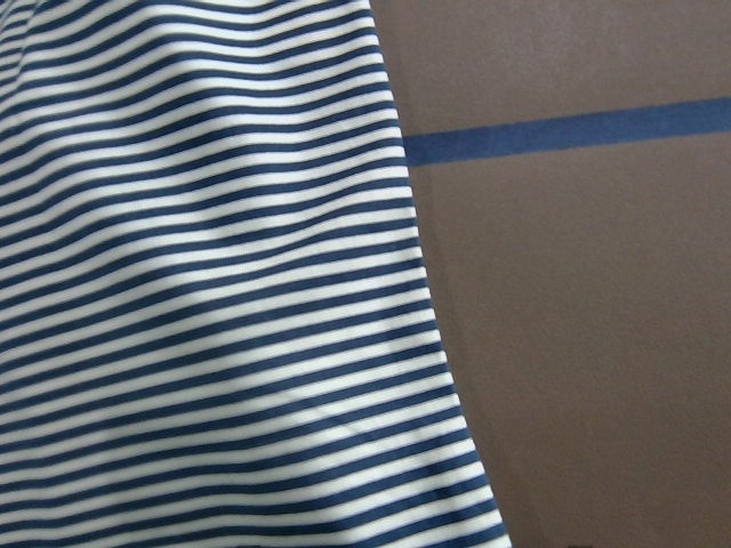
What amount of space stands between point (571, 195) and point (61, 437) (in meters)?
0.160

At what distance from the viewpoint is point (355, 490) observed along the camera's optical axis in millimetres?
130

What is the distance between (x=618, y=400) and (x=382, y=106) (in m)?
0.108

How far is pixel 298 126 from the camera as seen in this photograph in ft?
0.523

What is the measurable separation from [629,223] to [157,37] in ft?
0.498

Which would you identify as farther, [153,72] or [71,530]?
[153,72]

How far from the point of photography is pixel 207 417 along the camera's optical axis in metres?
0.136

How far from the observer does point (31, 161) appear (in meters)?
0.158

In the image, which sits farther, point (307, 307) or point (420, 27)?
point (420, 27)

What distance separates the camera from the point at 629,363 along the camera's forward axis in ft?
0.484

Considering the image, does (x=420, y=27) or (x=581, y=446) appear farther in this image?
(x=420, y=27)

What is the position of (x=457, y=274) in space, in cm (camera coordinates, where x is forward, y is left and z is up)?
(15.9, -2.7, -0.1)

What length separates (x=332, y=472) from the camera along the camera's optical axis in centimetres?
12.9

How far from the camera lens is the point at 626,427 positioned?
146 mm

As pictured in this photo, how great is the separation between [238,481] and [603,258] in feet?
0.385

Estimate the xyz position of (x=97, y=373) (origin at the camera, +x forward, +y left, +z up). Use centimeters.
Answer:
(14.5, 7.4, -2.8)

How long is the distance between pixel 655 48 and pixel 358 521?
0.519 feet

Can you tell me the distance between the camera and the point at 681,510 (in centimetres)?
14.0

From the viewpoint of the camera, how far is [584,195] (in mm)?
156

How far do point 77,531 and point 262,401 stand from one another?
63mm

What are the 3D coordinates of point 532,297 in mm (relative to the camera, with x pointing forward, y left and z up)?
(154, -48, -7)
